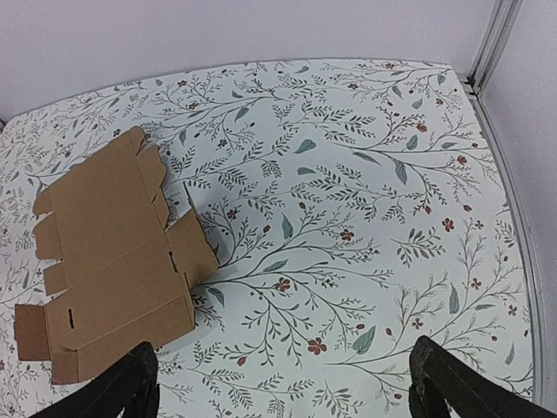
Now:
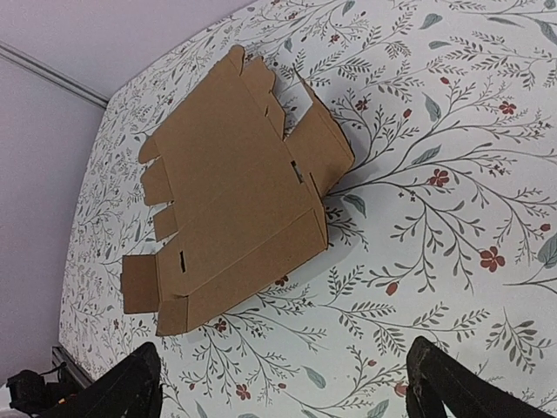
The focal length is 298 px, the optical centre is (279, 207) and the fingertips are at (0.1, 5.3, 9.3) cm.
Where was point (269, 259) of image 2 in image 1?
[147, 331]
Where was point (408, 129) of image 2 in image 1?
[265, 242]
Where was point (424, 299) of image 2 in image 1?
[265, 370]
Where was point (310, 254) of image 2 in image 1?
[180, 333]
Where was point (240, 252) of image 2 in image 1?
[123, 321]
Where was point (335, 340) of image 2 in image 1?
[199, 395]
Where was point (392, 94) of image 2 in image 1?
[258, 210]
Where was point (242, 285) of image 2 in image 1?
[125, 348]
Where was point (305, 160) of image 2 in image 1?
[180, 254]
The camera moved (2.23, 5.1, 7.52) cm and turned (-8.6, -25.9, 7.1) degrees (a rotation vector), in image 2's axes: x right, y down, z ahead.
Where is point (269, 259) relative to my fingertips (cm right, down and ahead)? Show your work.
Same point in image 1: (147, 331)
Lens distortion: too large to triangulate
Estimated depth ≈ 25.4 cm
Right of the camera = (x − centre x) × depth / focal length = (269 − 279) × 25.4 / 298 = -0.9 cm
Down from the camera = (y − centre y) × depth / focal length = (259 − 207) × 25.4 / 298 = 4.4 cm
From the fingertips = (right, down, depth) − fingertips = (-0.9, 4.4, 25.4) − (0.1, 5.3, 9.3) = (-1.0, -0.9, 16.1) cm
Between the fingers? no
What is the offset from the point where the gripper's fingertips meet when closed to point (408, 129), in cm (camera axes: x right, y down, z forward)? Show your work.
Same point in image 1: (265, 242)
Lens distortion: too large to triangulate
Estimated depth ≈ 23.6 cm
Right of the camera ≈ 11.2 cm
Down from the camera ≈ -6.8 cm
From the fingertips = (right, down, depth) − fingertips = (11.2, -6.8, 23.6) − (0.1, 5.3, 9.3) = (11.1, -12.1, 14.3) cm
Between the fingers? no
